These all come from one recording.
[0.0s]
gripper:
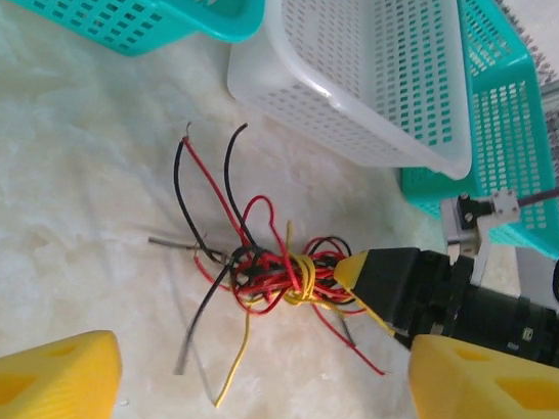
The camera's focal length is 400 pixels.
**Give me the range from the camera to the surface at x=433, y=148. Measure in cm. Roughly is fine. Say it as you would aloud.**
Forty-one centimetres

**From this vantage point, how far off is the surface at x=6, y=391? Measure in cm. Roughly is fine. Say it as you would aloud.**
Seven centimetres

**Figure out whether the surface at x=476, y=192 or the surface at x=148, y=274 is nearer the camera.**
The surface at x=148, y=274

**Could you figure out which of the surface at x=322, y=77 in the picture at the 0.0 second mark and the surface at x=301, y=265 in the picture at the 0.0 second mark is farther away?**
The surface at x=301, y=265 in the picture at the 0.0 second mark

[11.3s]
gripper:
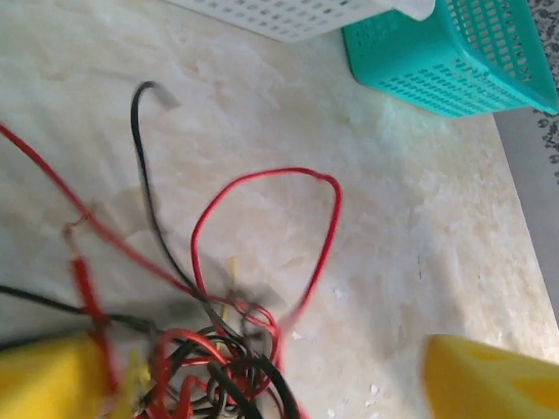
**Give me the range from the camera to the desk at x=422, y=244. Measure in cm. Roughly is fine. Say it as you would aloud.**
Thirty-nine centimetres

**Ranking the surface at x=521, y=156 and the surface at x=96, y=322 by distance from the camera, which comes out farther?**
The surface at x=521, y=156

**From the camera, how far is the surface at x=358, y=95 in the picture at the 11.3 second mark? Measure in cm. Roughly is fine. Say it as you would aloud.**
Thirty-eight centimetres

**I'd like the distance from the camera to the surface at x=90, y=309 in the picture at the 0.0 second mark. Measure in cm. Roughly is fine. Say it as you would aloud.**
Twenty-four centimetres

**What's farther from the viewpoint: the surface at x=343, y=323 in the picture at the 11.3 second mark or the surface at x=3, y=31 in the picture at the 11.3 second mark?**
The surface at x=343, y=323 in the picture at the 11.3 second mark

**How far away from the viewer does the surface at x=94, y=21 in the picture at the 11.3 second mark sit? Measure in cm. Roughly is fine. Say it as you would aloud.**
Twenty-two centimetres

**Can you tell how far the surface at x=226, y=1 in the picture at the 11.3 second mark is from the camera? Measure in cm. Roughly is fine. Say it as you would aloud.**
Twenty-five centimetres

